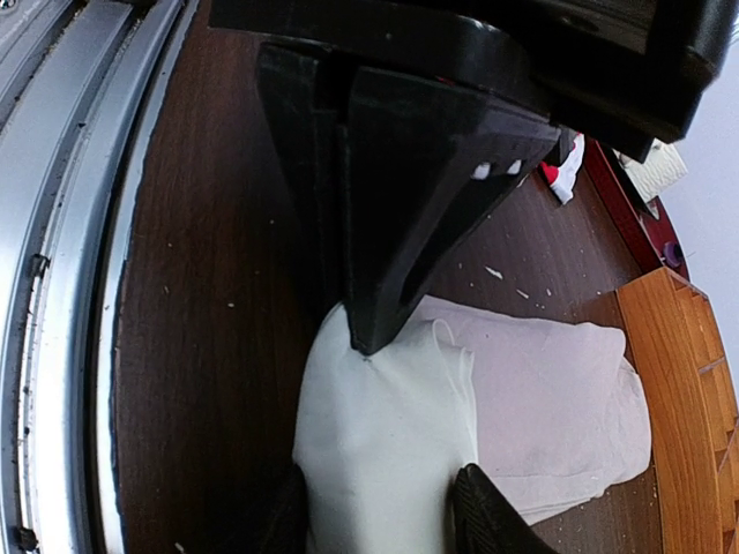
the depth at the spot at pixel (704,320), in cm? Estimated at 33.6 centimeters.
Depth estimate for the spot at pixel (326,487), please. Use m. I'd say 0.088 meters.
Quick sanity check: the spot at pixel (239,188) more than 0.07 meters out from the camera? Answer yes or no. Yes.
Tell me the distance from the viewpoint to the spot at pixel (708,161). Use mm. It's roughly 507 millimeters from the lens.
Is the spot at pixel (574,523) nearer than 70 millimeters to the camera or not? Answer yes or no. No.
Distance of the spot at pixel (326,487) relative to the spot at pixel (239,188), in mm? Somewhere around 96 millimeters.
